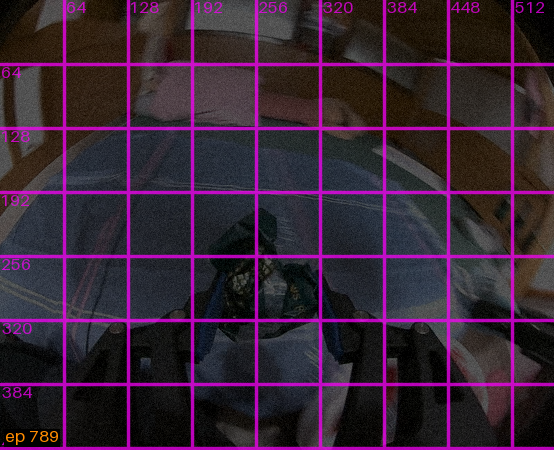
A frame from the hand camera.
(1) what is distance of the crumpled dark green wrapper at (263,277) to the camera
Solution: ~0.106 metres
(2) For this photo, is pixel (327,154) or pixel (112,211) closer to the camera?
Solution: Pixel (112,211)
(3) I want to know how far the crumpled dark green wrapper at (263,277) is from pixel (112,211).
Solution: ~0.342 metres
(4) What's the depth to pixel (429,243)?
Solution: ~0.443 metres
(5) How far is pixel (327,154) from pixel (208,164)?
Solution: ~0.459 metres
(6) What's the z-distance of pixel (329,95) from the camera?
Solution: ~1.273 metres
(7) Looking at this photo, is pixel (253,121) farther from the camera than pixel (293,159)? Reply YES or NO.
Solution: YES
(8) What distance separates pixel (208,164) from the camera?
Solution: ~0.501 metres
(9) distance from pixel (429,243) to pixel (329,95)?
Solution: ~1.267 metres
